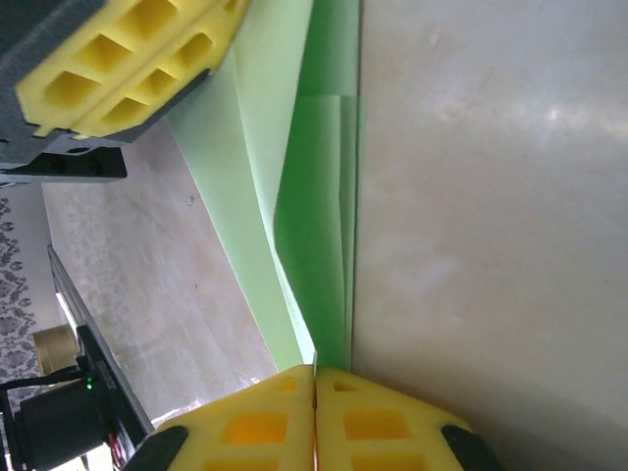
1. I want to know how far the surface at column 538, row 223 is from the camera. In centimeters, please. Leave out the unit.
5
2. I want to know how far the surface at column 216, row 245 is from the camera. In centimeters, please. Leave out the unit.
13
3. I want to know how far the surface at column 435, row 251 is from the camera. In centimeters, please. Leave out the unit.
7
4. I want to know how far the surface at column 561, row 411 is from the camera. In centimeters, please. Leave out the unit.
6
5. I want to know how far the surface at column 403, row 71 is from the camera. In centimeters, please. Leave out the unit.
6
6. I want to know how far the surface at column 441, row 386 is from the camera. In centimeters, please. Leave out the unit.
7
